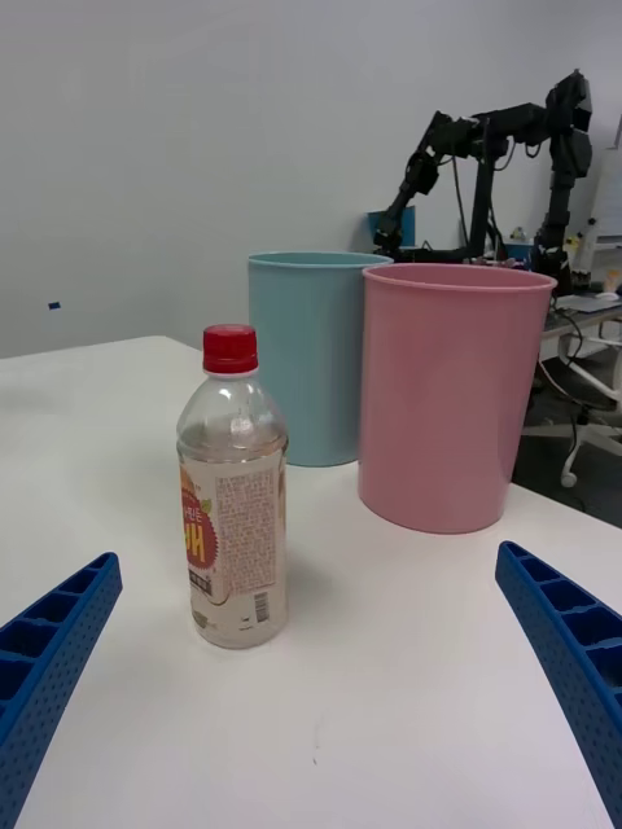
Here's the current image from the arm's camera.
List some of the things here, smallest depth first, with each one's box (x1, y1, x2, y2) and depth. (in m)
- plastic bottle: [178, 325, 288, 649], 0.285 m
- pink bin: [359, 264, 556, 534], 0.393 m
- light blue bin: [249, 251, 391, 466], 0.503 m
- white office chair: [522, 335, 622, 488], 2.367 m

